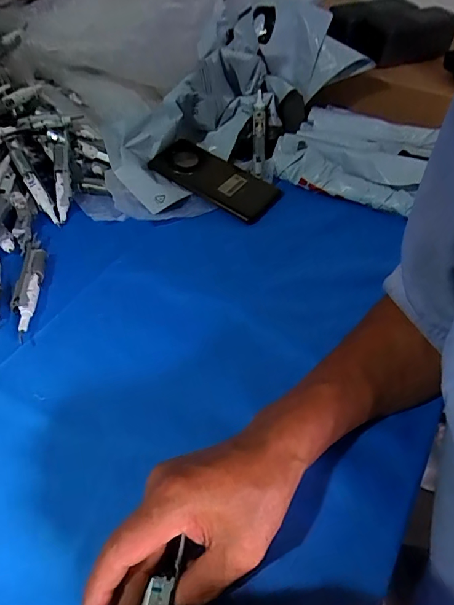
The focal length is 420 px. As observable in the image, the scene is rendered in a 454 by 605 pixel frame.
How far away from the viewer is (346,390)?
0.306 meters

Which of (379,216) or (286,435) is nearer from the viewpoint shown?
(286,435)

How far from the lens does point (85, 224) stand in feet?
1.633

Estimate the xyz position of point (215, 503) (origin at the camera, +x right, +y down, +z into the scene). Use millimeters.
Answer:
(-7, 121, 247)

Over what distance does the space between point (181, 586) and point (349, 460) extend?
15.5cm

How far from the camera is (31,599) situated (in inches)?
10.78

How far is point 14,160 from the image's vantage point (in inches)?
20.03

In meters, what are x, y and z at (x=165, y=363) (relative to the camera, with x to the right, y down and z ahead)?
(-0.058, 0.058, 0.394)

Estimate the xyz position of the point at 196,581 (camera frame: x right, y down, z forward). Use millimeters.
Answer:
(-19, 172, 253)

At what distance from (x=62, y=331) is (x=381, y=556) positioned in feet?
1.093

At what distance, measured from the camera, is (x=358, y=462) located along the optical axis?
33.0 cm

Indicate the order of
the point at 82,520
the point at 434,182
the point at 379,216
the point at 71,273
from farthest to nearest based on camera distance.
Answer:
the point at 379,216, the point at 71,273, the point at 82,520, the point at 434,182

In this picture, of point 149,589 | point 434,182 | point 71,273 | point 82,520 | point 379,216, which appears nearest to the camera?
point 149,589

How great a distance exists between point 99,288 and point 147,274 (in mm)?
54

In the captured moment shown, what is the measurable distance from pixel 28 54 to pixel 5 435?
0.539 m

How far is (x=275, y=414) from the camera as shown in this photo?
0.300 meters

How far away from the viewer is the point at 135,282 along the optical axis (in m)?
0.456

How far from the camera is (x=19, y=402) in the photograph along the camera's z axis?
0.364 metres

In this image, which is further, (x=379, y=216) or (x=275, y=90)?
(x=275, y=90)

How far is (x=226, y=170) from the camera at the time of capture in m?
0.558

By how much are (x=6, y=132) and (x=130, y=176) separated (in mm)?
159

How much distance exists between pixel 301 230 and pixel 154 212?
0.177 m
